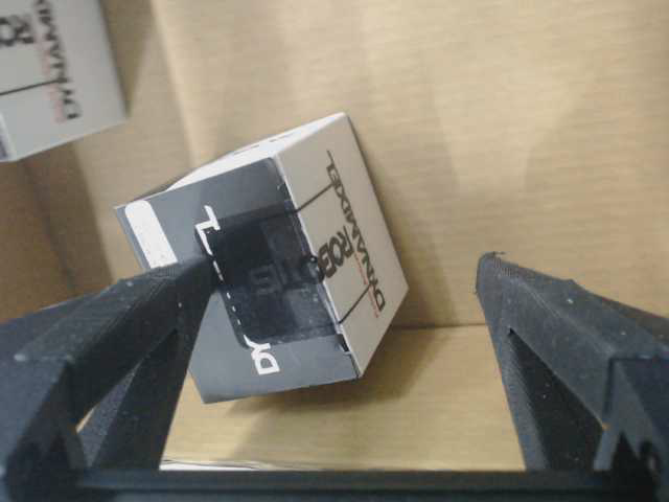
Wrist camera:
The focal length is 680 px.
Give the pixel coordinates of any box.
=> 281,263
